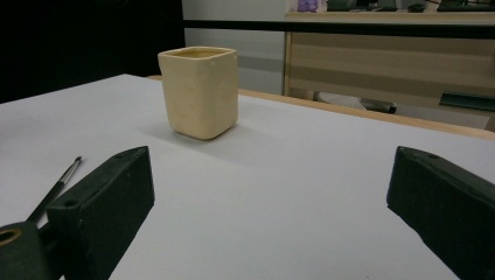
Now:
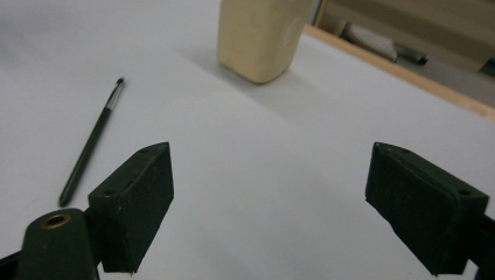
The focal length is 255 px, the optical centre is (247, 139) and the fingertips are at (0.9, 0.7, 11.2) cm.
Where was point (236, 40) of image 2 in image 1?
[179, 106]
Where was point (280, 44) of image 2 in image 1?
[217, 101]
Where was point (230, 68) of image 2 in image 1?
[182, 132]
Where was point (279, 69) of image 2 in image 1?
[224, 124]
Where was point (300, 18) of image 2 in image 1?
[230, 78]
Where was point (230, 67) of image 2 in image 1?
[181, 131]
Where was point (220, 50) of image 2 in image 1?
[170, 120]
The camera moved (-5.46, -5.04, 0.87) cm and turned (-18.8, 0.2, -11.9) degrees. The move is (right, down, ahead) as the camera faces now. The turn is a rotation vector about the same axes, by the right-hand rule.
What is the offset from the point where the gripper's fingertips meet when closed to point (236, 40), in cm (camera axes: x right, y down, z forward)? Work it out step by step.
Same point in image 1: (179, 106)
Lens distortion: small
Without the rotation = (179, 106) rotated by (18.8, -0.2, 11.9) degrees = (189, -2)
Shift in x = 189 - 236 = -47 px
Pixels from centre = 189 - 247 = -58 px
Depth = (focal length * move right - pixels from centre * move ahead) / shift = (255 * (-5.46) - (-58) * 0.87) / (-47) = (-1392.3 - (-50.46)) / (-47) = -1341.84 / (-47) = 28.5 cm
Right of the camera = (x - centre x) * depth / focal length = (236 - 247) * 28.5 / 255 = -1.2 cm
Down from the camera = (y - centre y) * depth / focal length = (40 - 139) * 28.5 / 255 = -11.1 cm
Offset = (right, down, depth) - fingertips = (-1.2, -11.1, 28.5) - (0.9, 0.7, 11.2) = (-2.1, -11.8, 17.3) cm
Would the fingertips close on that exact spot? no
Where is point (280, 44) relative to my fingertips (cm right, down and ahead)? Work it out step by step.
Same point in image 1: (217, 101)
Lens distortion: small
Without the rotation = (217, 101) rotated by (18.8, -0.2, 11.9) degrees = (231, 2)
Shift in x = 231 - 280 = -49 px
Pixels from centre = 231 - 247 = -16 px
Depth = (focal length * move right - pixels from centre * move ahead) / shift = (255 * (-5.46) - (-16) * 0.87) / (-49) = (-1392.3 - (-13.92)) / (-49) = -1378.38 / (-49) = 28.1 cm
Right of the camera ~ 3.8 cm
Down from the camera ~ -10.6 cm
Offset = (right, down, depth) - fingertips = (3.8, -10.6, 28.1) - (0.9, 0.7, 11.2) = (2.9, -11.3, 16.9) cm
Would the fingertips close on that exact spot? no
